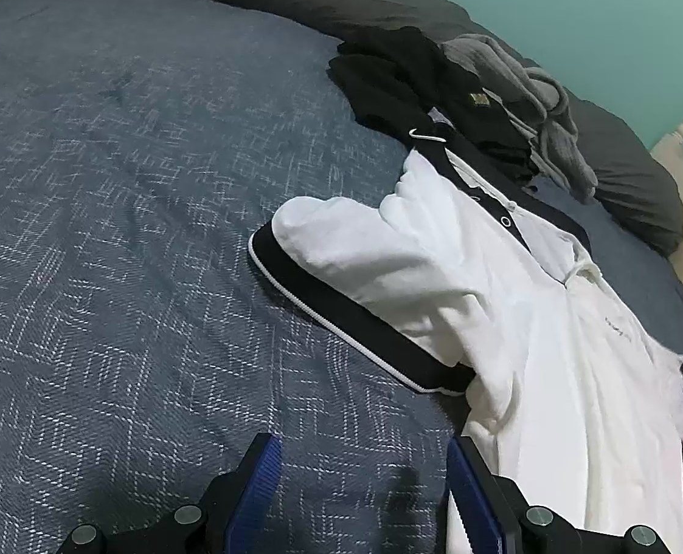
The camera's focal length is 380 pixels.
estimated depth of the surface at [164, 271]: 14.5 cm
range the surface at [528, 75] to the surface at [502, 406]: 67.2 cm
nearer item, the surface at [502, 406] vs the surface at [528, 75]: the surface at [502, 406]
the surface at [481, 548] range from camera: 6.4 cm
